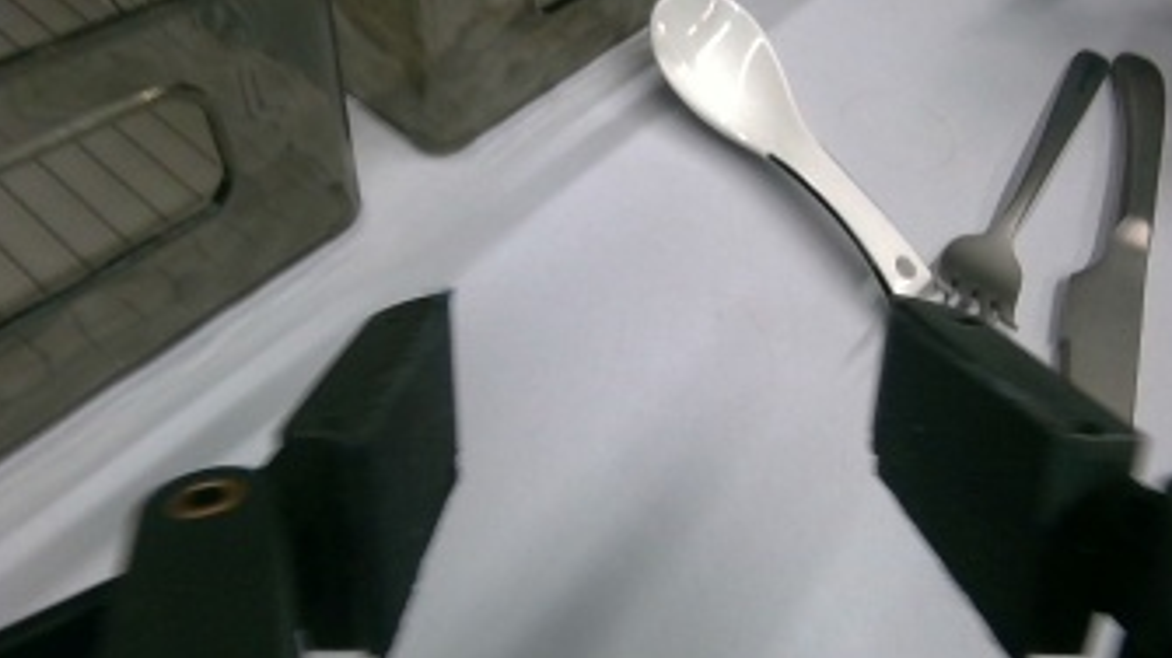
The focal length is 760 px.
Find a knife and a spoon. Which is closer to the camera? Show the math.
Knife: pixel (1103, 292), depth ≈ 21.7 cm
Spoon: pixel (711, 47), depth ≈ 24.7 cm
Compare the depths: 21.7 < 24.7
Closer to the camera: knife
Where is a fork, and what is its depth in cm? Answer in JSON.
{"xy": [981, 274], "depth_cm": 21.7}
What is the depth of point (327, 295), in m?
0.191
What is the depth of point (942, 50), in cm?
28.8
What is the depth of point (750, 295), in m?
0.207
